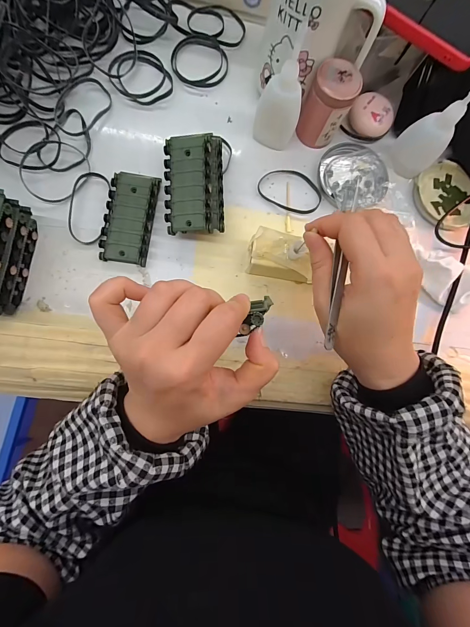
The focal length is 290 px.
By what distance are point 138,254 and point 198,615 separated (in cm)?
42.9

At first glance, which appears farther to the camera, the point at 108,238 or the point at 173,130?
the point at 173,130

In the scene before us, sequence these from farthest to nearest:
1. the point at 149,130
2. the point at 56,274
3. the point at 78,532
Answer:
the point at 149,130 > the point at 56,274 > the point at 78,532

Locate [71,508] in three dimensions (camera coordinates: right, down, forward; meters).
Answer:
(-0.121, 0.145, 0.212)

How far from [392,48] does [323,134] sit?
99 millimetres

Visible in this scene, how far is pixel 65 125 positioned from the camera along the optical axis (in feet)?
0.967

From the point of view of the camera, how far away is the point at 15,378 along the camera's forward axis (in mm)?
256

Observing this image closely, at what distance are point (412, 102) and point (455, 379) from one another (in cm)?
33.8

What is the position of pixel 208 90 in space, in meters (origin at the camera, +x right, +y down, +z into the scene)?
(-0.030, -0.252, 0.324)

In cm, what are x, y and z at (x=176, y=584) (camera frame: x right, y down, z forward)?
(-7.2, 33.7, 35.6)

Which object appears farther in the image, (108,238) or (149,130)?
(149,130)

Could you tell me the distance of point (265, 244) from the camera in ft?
0.877

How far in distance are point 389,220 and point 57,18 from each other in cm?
38.7

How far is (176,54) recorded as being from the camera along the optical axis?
0.323 metres

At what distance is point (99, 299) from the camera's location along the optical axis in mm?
169

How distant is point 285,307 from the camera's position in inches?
11.60

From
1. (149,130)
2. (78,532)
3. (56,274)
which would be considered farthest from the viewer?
(149,130)

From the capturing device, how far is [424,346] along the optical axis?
0.301 meters

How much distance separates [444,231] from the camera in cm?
33.6

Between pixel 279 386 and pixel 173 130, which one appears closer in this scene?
pixel 279 386

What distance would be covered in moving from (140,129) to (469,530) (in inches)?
18.81

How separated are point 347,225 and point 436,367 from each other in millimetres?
139

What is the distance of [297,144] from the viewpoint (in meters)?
0.328
